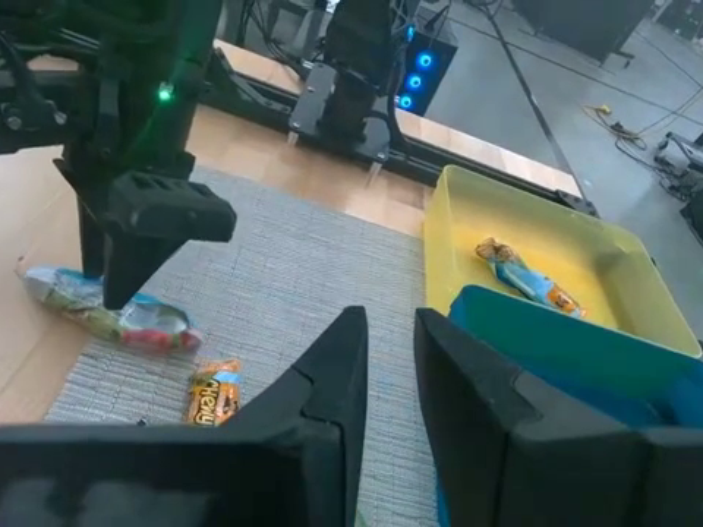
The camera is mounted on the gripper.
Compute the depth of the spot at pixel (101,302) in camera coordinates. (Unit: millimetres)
314 millimetres

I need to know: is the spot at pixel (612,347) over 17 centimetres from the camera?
yes

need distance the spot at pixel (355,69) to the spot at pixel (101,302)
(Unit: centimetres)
35.5 centimetres

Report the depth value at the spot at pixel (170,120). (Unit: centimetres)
26.1 centimetres

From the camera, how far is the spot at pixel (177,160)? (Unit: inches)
11.0 inches

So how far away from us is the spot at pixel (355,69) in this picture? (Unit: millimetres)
518 millimetres

